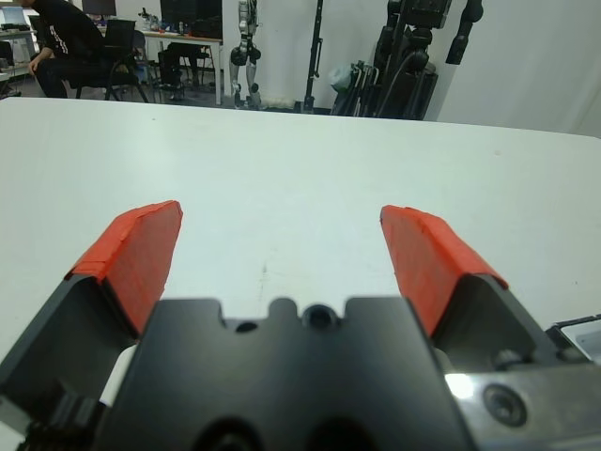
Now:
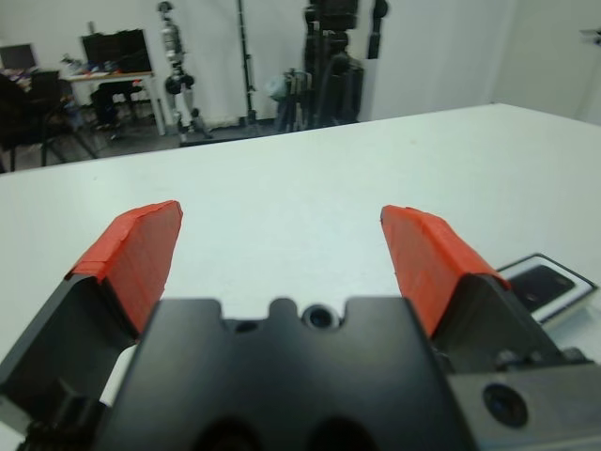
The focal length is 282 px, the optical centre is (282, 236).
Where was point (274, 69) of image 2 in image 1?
[342, 57]
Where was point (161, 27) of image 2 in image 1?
out of view
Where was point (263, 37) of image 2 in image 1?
[339, 22]
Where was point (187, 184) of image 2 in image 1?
[243, 143]
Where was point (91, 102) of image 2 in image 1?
[158, 60]
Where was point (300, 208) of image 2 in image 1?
[363, 190]
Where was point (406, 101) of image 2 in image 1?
[475, 116]
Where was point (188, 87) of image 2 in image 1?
[252, 61]
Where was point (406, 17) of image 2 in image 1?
[496, 27]
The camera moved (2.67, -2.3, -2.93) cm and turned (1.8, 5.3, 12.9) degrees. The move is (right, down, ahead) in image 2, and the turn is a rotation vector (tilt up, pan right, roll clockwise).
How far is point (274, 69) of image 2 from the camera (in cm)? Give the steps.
In image 1: (342, 57)
Lens distortion: small
Corrected for the turn = (342, 57) rotated by (-1.8, -5.3, -12.9) degrees = (275, 65)
Parallax in y = 65 − 69 = -4 px, too small to triangulate
Depth ≈ 323.4 cm
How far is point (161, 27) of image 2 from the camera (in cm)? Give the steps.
In image 1: out of view, so can't triangulate
Depth ≈ 301.4 cm
